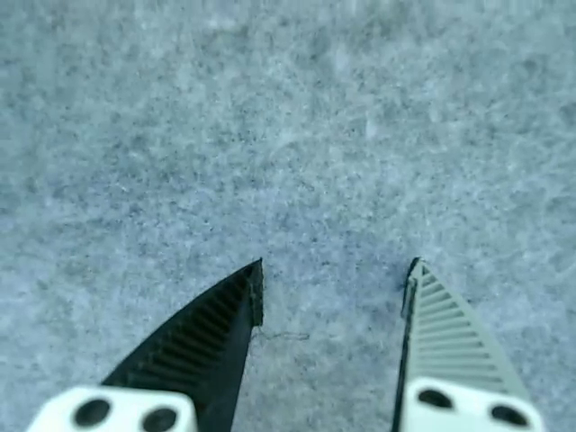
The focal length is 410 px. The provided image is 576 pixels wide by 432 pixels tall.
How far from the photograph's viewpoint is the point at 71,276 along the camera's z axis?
13.2 cm

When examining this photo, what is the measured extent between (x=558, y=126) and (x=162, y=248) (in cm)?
11.8

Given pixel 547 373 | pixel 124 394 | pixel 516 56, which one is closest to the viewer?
pixel 124 394

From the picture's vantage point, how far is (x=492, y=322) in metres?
0.12

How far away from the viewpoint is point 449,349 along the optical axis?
0.09m

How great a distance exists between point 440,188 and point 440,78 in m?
0.03

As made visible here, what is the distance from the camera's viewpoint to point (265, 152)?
0.12 metres

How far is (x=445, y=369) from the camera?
83 millimetres

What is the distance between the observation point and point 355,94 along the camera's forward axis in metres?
0.11

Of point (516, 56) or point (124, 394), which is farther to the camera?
point (516, 56)

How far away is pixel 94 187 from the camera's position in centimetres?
12.4

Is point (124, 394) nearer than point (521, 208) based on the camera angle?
Yes

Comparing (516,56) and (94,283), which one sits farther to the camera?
(94,283)

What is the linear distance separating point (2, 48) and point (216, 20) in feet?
0.21

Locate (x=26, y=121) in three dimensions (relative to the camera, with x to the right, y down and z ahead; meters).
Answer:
(-0.077, -0.028, 0.120)

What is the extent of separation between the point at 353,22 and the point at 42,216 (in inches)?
4.27

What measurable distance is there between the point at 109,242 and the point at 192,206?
0.03 metres

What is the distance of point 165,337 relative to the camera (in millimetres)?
92

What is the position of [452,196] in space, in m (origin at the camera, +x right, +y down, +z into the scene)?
(0.047, -0.005, 0.116)

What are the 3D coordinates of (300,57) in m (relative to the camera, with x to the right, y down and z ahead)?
(0.004, -0.043, 0.110)

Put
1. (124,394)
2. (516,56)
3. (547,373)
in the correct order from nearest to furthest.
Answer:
(124,394) → (516,56) → (547,373)

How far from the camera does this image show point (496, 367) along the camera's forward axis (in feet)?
0.27

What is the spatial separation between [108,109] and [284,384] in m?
0.10
